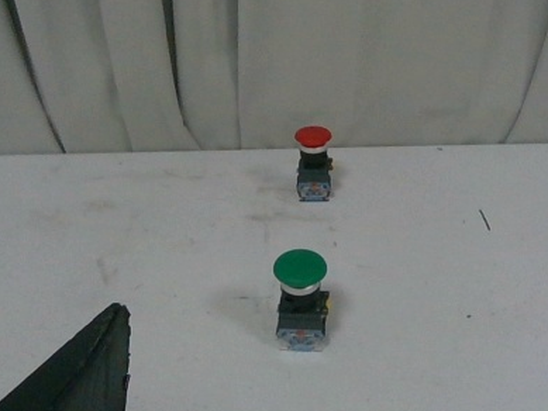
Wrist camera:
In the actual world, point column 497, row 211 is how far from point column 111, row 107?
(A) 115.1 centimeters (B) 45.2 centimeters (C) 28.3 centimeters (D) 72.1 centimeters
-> (B)
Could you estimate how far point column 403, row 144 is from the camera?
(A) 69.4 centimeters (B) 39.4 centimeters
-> (A)
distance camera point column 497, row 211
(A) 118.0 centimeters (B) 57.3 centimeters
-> (B)
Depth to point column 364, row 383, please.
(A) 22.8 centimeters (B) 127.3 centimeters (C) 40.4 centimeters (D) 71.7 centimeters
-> (C)
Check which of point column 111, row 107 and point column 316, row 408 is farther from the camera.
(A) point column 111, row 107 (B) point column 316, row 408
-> (A)
